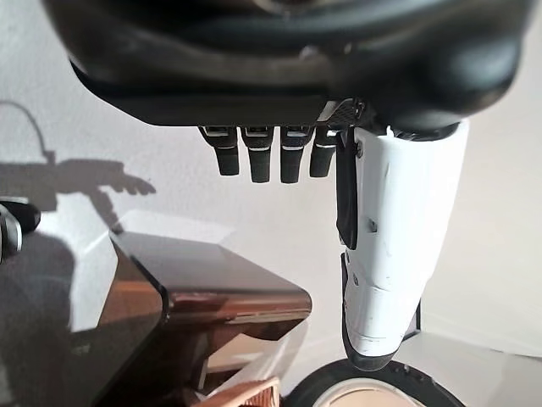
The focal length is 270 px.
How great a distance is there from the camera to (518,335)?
51.72 inches

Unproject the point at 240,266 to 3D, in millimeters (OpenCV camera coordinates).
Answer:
(-72, 130, 537)

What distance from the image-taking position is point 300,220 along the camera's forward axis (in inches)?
38.11

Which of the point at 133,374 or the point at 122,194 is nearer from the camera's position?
the point at 133,374

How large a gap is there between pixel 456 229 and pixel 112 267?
4.767 ft

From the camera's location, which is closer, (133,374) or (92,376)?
(133,374)

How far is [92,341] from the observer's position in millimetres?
563

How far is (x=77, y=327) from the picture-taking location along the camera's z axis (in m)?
0.547

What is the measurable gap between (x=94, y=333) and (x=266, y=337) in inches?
14.71

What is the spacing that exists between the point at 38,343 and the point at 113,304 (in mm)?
128

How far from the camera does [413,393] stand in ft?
1.748

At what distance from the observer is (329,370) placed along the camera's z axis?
0.601 metres

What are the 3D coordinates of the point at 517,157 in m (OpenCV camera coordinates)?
(1.013, -0.181, 1.160)

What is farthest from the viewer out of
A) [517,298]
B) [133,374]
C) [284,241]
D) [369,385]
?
[517,298]

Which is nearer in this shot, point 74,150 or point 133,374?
point 133,374

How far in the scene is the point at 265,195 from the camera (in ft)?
2.850

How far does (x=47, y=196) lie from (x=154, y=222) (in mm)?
203

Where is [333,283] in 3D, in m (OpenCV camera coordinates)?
(0.218, 0.330, 1.083)

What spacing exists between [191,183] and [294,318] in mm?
425

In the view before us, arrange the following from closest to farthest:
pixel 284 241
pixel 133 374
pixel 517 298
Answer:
pixel 133 374, pixel 284 241, pixel 517 298

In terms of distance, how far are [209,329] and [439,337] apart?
1598mm

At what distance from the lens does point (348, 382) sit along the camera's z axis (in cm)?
55.0

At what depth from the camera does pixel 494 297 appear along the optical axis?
1.333 meters
